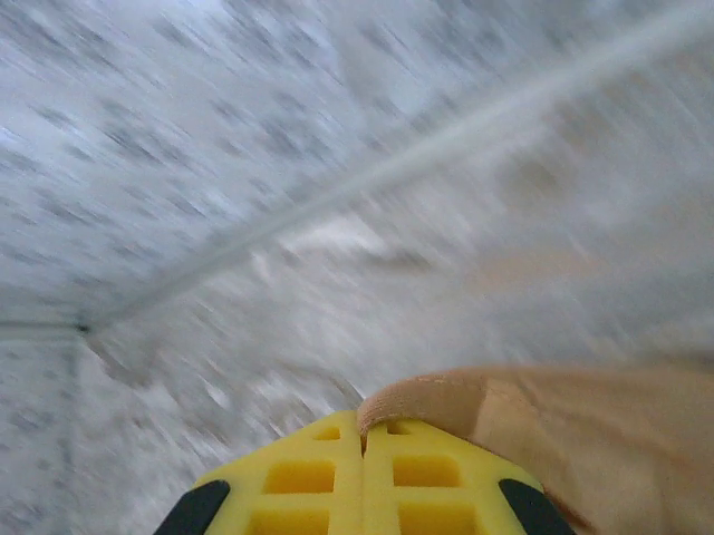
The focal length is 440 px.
Prompt: the depth at the surface at (187, 411)? In cm, please. No need to be exact.
Response: 37

Prompt: the depth at the surface at (492, 214)? In cm, please. No need to be exact.
Response: 21

Prompt: the depth at the surface at (119, 97)? In cm, please. No need to be exact.
Response: 21

Prompt: the depth at the surface at (441, 59)? In cm, please. No need to be exact.
Response: 21

Prompt: the depth at the surface at (300, 62)? In cm, please. No need to be exact.
Response: 20

